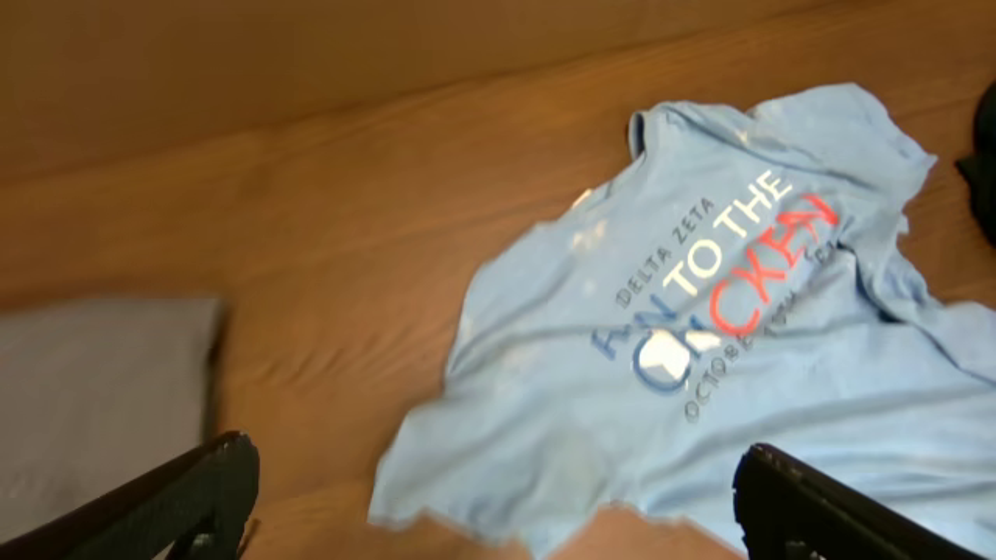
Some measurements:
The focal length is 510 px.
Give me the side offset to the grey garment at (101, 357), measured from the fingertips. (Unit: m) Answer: Centering the tool tip on the grey garment at (101, 357) calls for a sideways translation of 0.312 meters left.
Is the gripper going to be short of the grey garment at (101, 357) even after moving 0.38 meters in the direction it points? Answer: no
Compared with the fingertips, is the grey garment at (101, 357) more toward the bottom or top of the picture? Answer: The grey garment at (101, 357) is closer to the top edge than the fingertips.
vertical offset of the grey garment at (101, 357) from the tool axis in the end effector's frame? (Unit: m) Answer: The up/down move of the end effector in its own frame that lines it up with the grey garment at (101, 357) is 0.152 meters down.
